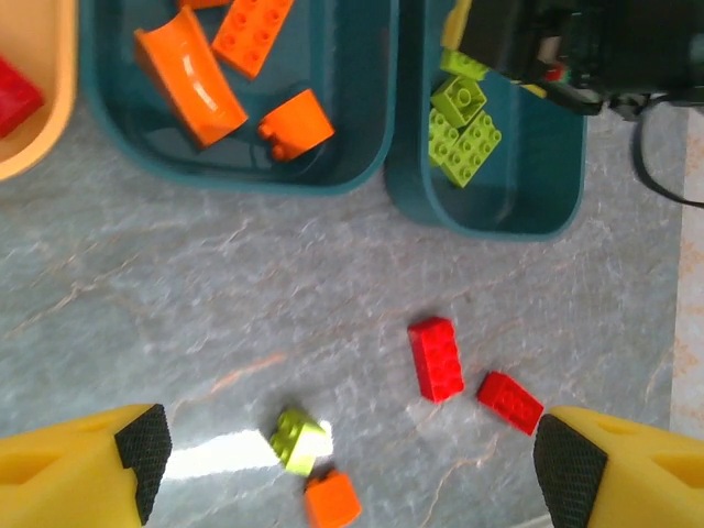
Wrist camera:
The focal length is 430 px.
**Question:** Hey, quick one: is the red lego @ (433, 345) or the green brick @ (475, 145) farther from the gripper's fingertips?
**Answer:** the green brick

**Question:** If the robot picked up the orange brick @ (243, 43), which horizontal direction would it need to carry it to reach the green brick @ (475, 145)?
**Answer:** right

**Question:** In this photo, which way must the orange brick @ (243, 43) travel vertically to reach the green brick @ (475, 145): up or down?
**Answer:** down

